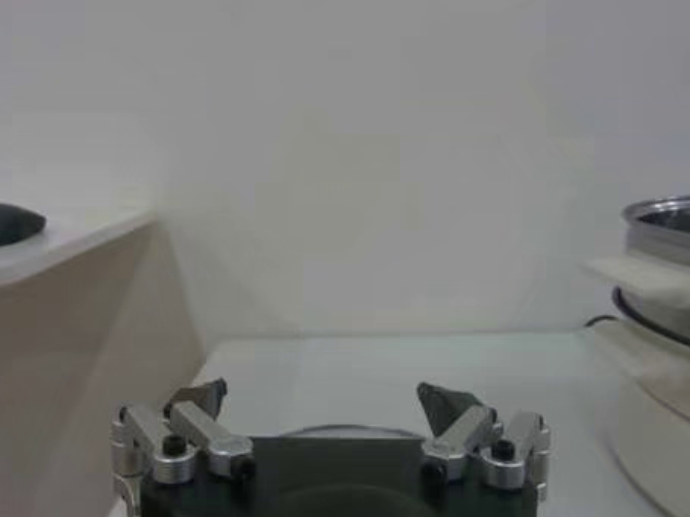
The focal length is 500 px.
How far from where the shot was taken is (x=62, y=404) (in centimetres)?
79.1

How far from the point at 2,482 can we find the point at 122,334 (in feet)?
1.29

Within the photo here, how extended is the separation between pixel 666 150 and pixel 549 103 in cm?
17.3

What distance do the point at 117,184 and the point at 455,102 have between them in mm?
481

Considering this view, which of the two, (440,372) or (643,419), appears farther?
(440,372)

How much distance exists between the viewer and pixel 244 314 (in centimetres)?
75.0

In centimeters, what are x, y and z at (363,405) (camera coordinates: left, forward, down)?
(-1.9, 56.9, 16.7)

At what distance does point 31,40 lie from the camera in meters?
0.63

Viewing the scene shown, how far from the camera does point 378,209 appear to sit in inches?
28.02

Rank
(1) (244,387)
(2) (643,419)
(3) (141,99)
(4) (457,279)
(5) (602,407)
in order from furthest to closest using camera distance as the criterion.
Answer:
(4) (457,279)
(3) (141,99)
(1) (244,387)
(5) (602,407)
(2) (643,419)

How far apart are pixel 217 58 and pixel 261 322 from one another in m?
0.38

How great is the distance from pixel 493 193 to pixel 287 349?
36.4 cm

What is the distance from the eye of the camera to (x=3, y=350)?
761mm

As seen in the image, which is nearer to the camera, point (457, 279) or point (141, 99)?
point (141, 99)

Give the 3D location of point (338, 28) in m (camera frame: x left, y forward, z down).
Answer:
(0.009, 0.646, -0.295)

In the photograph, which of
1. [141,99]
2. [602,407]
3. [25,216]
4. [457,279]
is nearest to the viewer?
[25,216]

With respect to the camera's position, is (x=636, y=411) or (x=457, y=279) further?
(x=457, y=279)

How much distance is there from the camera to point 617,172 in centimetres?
70.8

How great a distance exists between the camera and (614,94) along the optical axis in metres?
0.68

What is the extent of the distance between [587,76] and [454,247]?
0.908 feet

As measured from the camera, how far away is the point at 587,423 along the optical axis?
20.62 inches

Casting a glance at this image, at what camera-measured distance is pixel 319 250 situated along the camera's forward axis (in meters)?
0.72

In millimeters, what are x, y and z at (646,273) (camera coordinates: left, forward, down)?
(-205, 355, 11)
